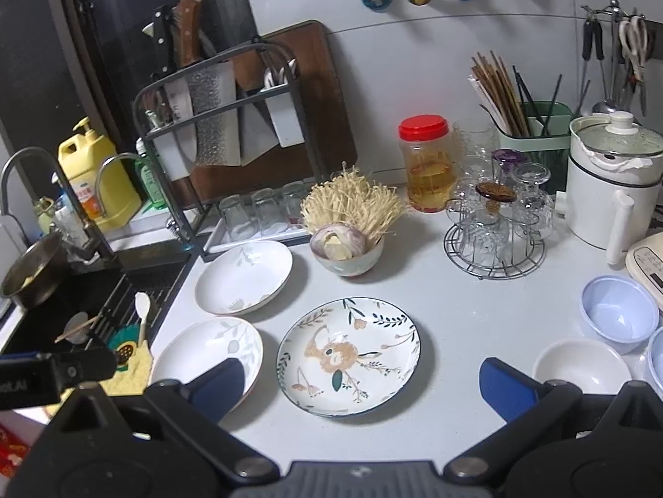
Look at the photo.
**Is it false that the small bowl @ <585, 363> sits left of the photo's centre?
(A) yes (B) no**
(A)

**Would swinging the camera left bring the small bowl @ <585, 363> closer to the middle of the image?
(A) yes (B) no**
(B)

